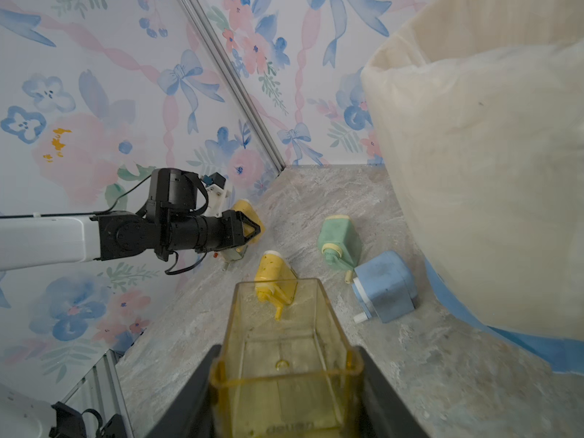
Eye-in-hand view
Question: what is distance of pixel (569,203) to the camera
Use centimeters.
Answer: 10.9 centimeters

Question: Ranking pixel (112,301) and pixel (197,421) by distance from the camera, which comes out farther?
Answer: pixel (112,301)

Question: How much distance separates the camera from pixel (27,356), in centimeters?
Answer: 54.3 centimeters

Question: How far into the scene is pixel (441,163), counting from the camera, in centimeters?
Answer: 14.6 centimeters

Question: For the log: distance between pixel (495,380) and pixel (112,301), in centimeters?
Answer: 77.9 centimeters

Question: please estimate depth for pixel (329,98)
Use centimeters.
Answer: 61.7 centimeters

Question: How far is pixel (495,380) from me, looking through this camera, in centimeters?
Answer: 26.9 centimeters

